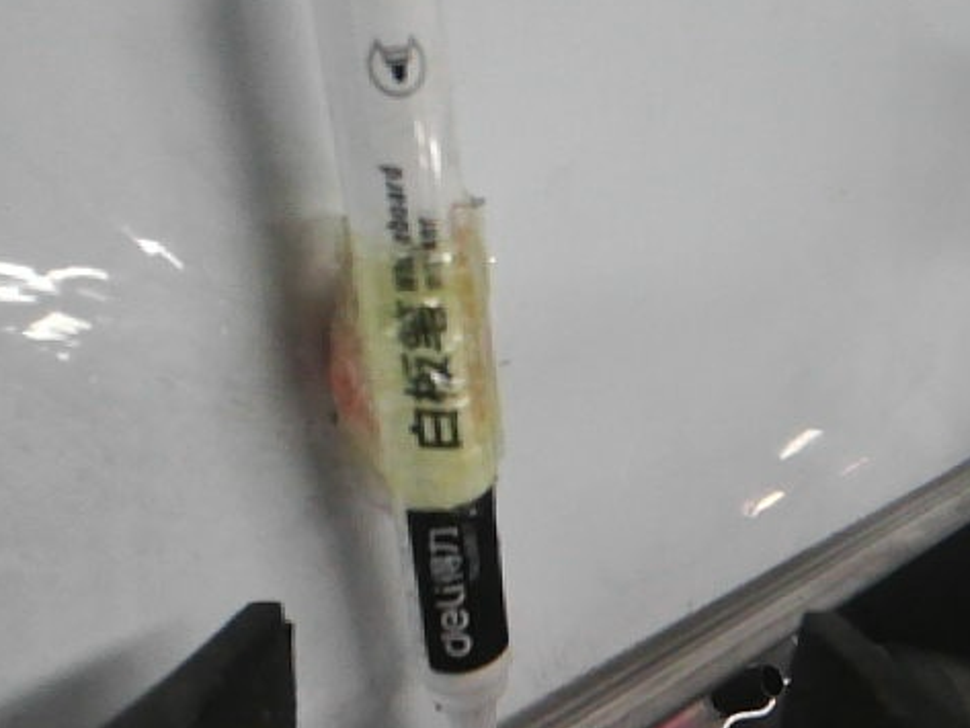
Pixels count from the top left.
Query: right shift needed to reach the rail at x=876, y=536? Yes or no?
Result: yes
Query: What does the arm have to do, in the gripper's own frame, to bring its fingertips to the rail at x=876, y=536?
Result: right 0.093 meters, down 0.064 meters and forward 0.151 meters
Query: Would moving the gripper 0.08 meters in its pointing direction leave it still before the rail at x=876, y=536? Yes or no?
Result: yes
